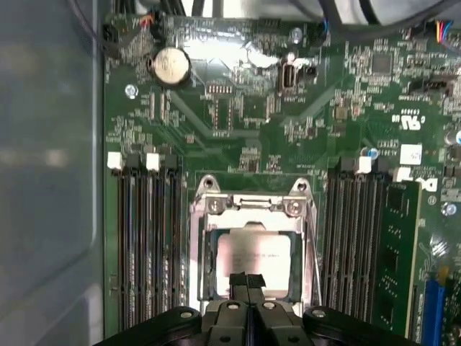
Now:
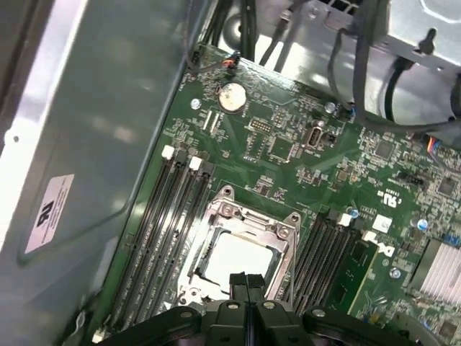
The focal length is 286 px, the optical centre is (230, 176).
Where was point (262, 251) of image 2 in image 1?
[276, 239]
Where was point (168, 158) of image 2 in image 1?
[119, 167]
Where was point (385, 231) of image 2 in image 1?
[418, 162]
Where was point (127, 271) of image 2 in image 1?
[125, 319]
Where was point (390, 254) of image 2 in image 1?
[434, 188]
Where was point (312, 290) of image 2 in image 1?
[355, 265]
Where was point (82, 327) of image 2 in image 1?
out of view
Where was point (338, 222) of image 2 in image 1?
[357, 171]
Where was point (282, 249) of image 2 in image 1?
[300, 228]
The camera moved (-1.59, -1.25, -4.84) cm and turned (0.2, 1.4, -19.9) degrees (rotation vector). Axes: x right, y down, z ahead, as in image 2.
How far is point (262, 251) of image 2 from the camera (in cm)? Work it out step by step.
Same point in image 1: (276, 239)
Lens distortion: small
Corrected for the turn = (276, 239) rotated by (-0.2, -1.4, 19.9) degrees = (245, 251)
Shift in x = 245 - 262 = -17 px
Pixels from centre = 245 - 230 = 15 px
Depth = (focal length × move right - pixels from centre × move ahead) / shift = (286 × (-1.59) - 15 × (-4.84)) / (-17) = (-454.74 - (-72.6)) / (-17) = -382.14 / (-17) = 22.5 cm
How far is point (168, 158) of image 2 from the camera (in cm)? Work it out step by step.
Same point in image 1: (119, 167)
Lens distortion: small
Corrected for the turn = (119, 167) rotated by (-0.2, -1.4, 19.9) degrees = (121, 129)
Shift in x = 121 - 168 = -47 px
Pixels from centre = 121 - 230 = -109 px
Depth = (focal length × move right - pixels from centre × move ahead) / shift = (286 × (-1.59) - (-109) × (-4.84)) / (-47) = (-454.74 - 527.56) / (-47) = -982.3 / (-47) = 20.9 cm
